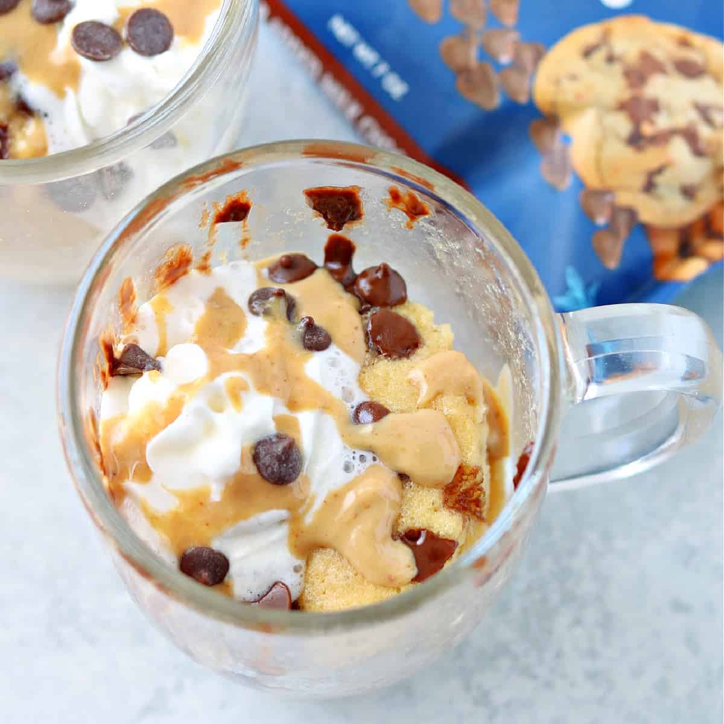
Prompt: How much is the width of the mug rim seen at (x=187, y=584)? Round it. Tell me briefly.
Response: I'd say 9 cm.

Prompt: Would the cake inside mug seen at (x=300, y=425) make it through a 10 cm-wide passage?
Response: yes

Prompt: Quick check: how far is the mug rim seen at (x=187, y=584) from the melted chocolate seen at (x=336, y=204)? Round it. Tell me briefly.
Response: Estimated: 9 cm.

